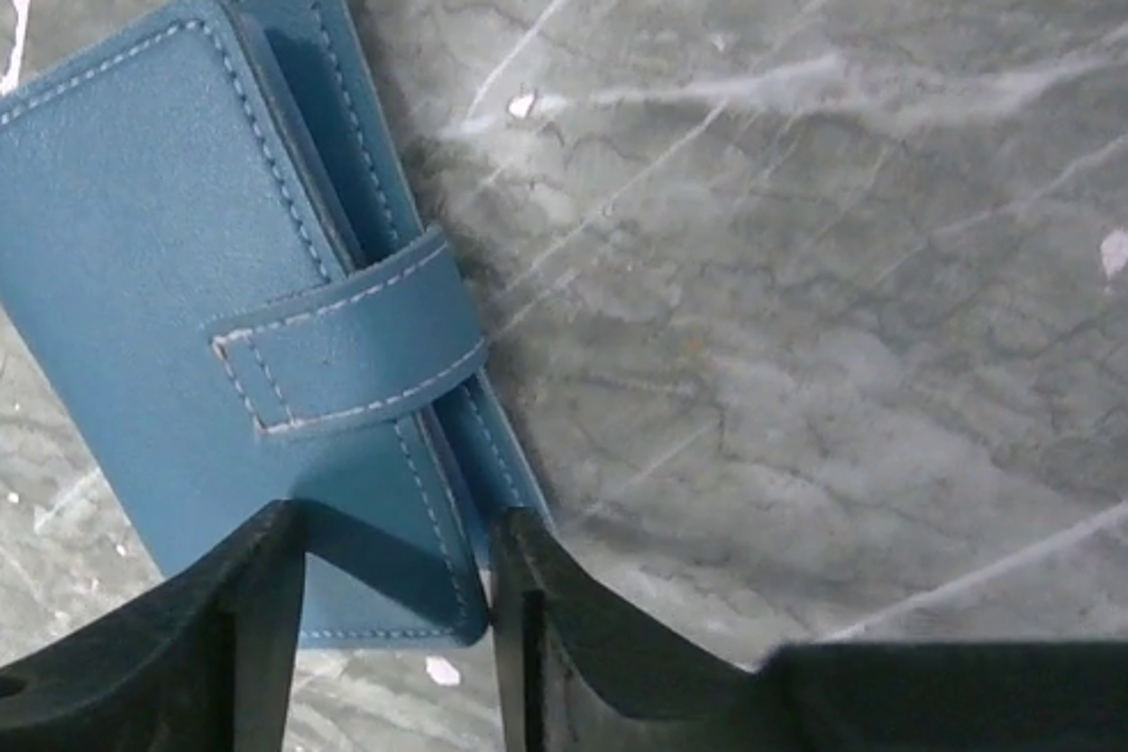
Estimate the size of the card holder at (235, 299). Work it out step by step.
Actual size ≈ 10.4 cm
Opposite edges: (108, 40), (445, 643)
Size in the image = √((445 - 108)² + (643 - 40)²) = 691 px
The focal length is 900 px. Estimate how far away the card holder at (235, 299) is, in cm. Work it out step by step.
Depth = focal length × actual size / size in the image = 900 × 10.4 / 691 = 13.5 cm
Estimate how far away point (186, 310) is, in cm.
13.6
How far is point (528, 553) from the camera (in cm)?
11.5
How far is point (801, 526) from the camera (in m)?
0.14
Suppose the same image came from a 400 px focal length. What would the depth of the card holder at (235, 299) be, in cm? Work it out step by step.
Depth = focal length × actual size / size in the image = 400 × 10.4 / 691 = 6.0 cm
